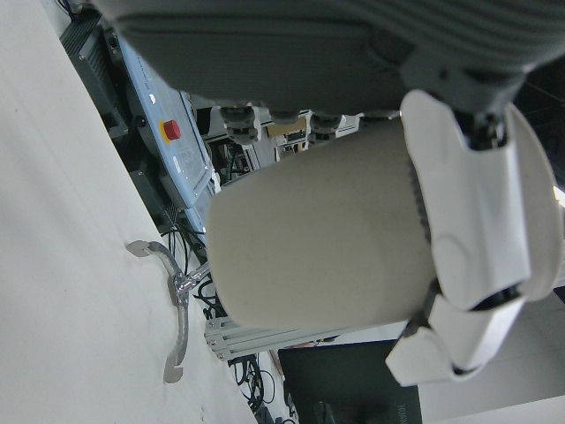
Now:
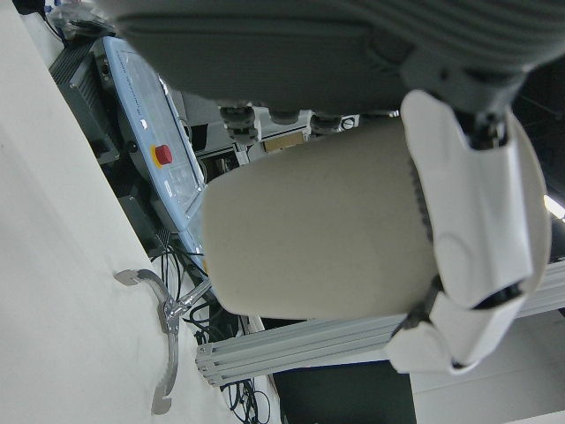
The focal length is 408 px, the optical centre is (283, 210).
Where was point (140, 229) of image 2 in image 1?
[150, 203]
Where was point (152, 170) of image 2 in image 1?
[160, 146]
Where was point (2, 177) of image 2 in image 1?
[17, 141]
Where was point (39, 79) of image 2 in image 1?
[50, 46]
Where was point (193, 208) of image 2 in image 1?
[201, 185]
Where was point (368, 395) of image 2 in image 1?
[372, 374]
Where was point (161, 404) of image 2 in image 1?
[173, 373]
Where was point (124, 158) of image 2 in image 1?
[132, 133]
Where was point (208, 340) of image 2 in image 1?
[216, 316]
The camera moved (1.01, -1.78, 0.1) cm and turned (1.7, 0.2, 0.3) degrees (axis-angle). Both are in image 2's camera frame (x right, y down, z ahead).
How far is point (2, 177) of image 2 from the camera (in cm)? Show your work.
In image 1: (17, 141)
Lens distortion: small
Corrected for the turn = (17, 141) rotated by (-1.7, -0.2, -0.3) degrees = (16, 155)
Shift in y = 155 - 177 = -22 px
Pixels from centre = 155 - 210 = -55 px
Depth = (focal length * move down - pixels from centre * move ahead) / shift = (408 * (-1.78) - (-55) * 0.1) / (-22) = (-726.24 - (-5.5)) / (-22) = -720.74 / (-22) = 32.8 cm
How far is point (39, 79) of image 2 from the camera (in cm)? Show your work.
In image 1: (50, 46)
Lens distortion: small
Corrected for the turn = (50, 46) rotated by (-1.7, -0.2, -0.3) degrees = (50, 61)
Shift in y = 61 - 79 = -18 px
Pixels from centre = 61 - 210 = -149 px
Depth = (focal length * move down - pixels from centre * move ahead) / shift = (408 * (-1.78) - (-149) * 0.1) / (-18) = (-726.24 - (-14.9)) / (-18) = -711.34 / (-18) = 39.5 cm
